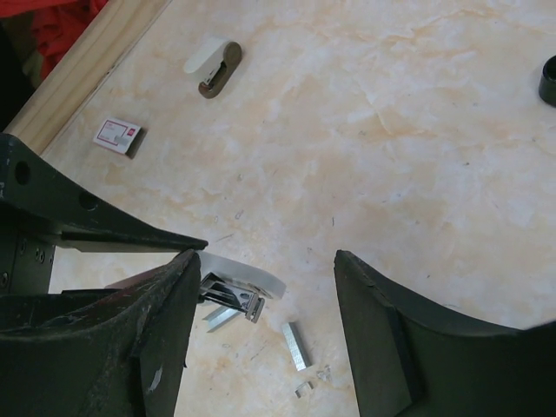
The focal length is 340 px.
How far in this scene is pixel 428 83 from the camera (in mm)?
288

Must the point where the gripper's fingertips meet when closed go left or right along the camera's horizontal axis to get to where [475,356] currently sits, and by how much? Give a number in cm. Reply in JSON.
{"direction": "right", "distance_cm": 3.2}

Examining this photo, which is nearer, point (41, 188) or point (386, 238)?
point (41, 188)

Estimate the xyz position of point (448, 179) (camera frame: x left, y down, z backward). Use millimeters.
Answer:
(-131, -24, -259)

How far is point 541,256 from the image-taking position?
8.73 inches

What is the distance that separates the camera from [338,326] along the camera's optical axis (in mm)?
258

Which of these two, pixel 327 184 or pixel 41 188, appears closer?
pixel 41 188

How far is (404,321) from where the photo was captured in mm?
76

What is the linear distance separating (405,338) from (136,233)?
126mm

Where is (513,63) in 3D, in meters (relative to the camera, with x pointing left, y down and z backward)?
(-0.186, -0.116, -0.265)

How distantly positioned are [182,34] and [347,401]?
451 mm

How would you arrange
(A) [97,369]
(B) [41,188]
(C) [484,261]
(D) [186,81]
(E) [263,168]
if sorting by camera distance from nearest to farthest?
(A) [97,369] < (B) [41,188] < (C) [484,261] < (E) [263,168] < (D) [186,81]

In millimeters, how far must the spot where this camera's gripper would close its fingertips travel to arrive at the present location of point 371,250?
140

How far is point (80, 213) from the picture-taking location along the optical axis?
0.434ft

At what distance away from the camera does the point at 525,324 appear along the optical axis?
214 mm

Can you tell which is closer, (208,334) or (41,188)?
(41,188)

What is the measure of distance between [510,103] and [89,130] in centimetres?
47.6

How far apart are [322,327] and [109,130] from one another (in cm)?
34.5

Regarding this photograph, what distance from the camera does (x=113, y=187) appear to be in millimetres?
403

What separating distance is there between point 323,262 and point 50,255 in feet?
0.613

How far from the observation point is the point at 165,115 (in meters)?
0.405

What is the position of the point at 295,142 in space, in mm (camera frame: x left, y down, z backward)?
(-17, -65, -322)

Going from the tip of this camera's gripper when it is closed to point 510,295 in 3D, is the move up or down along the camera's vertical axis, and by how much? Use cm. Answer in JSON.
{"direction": "down", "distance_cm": 3.6}

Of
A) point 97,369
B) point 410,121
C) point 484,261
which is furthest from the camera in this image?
point 410,121

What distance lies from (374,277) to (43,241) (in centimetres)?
14.9

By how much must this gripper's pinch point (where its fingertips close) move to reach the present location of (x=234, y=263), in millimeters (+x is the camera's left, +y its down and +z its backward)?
(19, 7, -29)

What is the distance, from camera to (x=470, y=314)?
0.228 m
